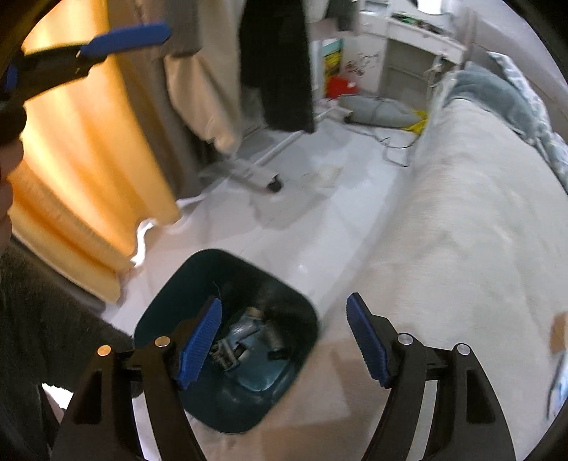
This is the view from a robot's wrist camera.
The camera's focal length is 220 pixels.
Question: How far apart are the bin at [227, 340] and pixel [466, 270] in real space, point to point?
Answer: 50 centimeters

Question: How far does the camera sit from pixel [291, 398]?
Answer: 16 centimeters

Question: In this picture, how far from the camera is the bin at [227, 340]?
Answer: 48 centimeters

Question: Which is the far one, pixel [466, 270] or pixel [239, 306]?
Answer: pixel [239, 306]

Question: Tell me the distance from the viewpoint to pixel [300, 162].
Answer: 84 centimeters

